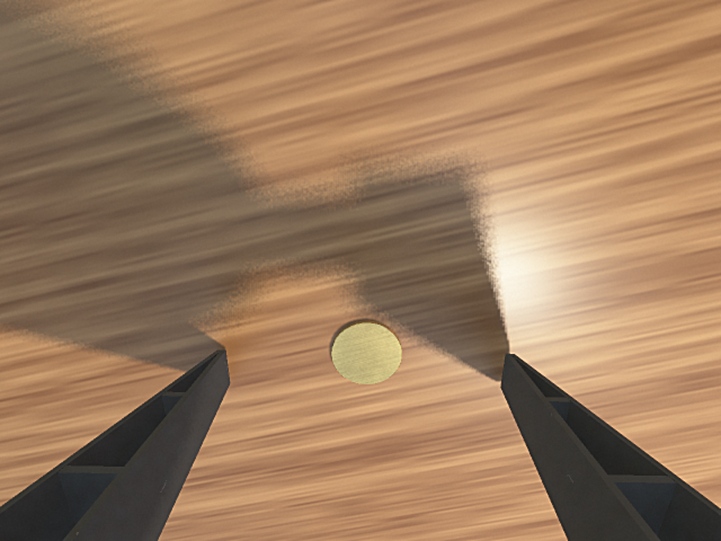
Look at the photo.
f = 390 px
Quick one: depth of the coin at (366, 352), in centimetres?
13.1 cm.
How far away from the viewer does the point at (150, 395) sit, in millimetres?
140 mm.
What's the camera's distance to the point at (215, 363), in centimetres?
12.3 cm.
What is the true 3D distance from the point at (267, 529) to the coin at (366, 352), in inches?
3.8 in.
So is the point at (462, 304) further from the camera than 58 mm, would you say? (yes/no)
Yes.
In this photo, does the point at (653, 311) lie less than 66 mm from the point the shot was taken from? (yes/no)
No.
